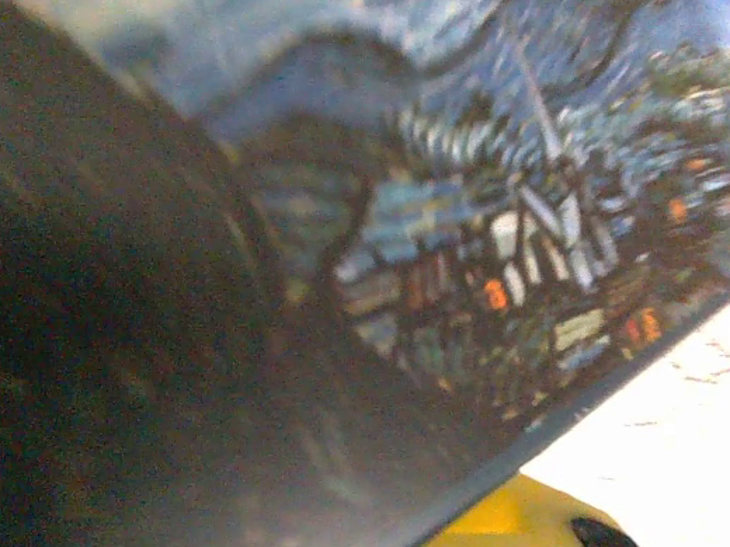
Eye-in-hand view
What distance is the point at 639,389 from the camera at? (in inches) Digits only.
7.5
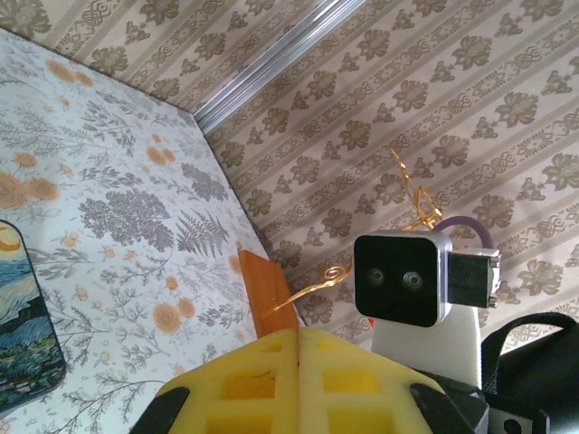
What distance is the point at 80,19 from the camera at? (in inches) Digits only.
20.9
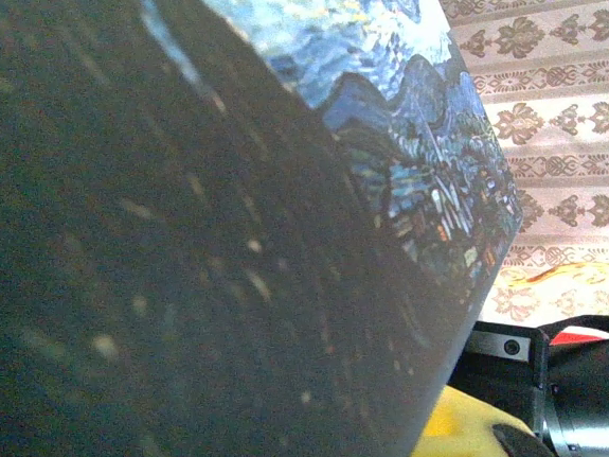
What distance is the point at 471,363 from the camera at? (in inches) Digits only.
6.5
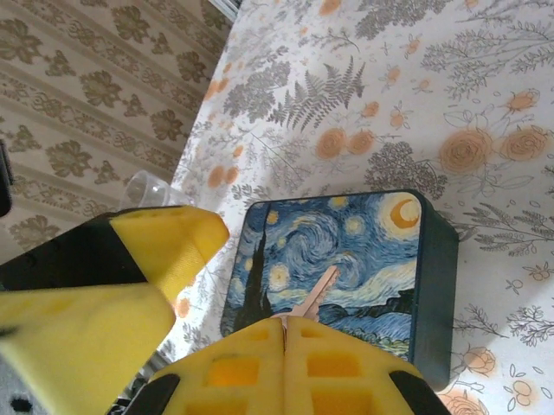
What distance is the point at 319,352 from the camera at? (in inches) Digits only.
2.8
